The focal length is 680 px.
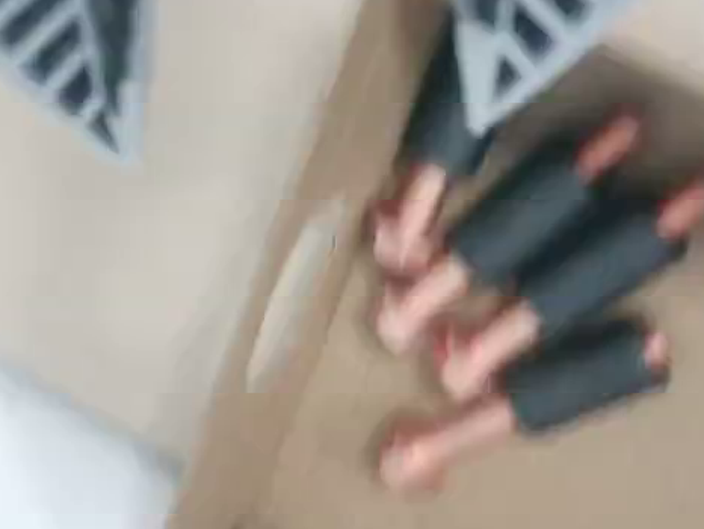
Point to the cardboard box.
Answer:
[283,295]

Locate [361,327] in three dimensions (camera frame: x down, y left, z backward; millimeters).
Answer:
(20, -3, -224)

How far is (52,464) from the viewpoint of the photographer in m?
0.259

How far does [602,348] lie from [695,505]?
0.065 metres

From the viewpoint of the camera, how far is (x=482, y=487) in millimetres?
233

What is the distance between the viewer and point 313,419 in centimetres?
23.9

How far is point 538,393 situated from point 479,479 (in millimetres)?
45

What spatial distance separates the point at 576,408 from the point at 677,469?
4.3 cm

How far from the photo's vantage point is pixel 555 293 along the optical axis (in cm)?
19.0

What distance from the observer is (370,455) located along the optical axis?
23.8 centimetres

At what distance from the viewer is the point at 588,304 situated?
0.189 metres

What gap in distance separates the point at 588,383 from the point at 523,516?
61 mm

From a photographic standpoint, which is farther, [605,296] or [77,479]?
[77,479]

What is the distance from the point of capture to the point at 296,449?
0.800 feet

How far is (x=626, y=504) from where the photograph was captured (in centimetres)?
22.5

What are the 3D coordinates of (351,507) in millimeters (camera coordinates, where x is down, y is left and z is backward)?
(85, 1, -245)
